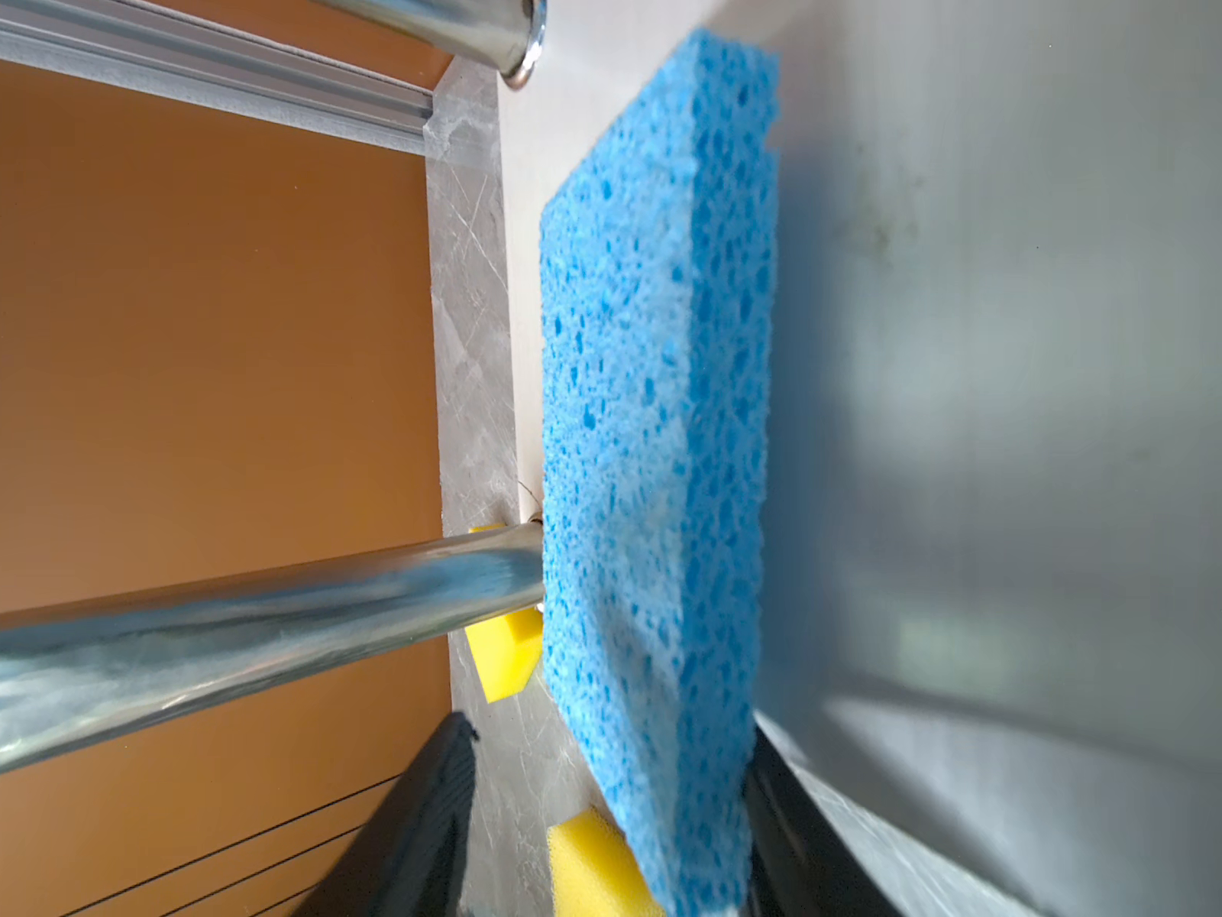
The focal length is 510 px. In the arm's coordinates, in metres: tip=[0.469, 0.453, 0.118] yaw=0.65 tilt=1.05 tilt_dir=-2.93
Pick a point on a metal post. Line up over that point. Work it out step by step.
Metal post: at (198, 628)
Where the gripper would land: (607, 730)
Error right in the picture ≈ -0.064 m
Error up in the picture ≈ 0.010 m
Picture right, in the arm's axes = (cos(yaw), sin(yaw)) = (cos(0.65), sin(0.65)) = (0.796, 0.605)
Picture up, in the arm's axes = (-sin(yaw), cos(yaw)) = (-0.605, 0.796)
Move = error right × picture right + error up × picture up = -0.064 × (0.796, 0.605) + 0.010 × (-0.605, 0.796) = (-0.057, -0.031) m
New position = tip + move = (0.469, 0.453) + (-0.057, -0.031) = (0.412, 0.422) m
Length of the move = √((-0.057)² + (-0.031)²) = 0.065 m
Lined up before the move (within 0.02 m)? 0.065 ≥ 0.02, so no
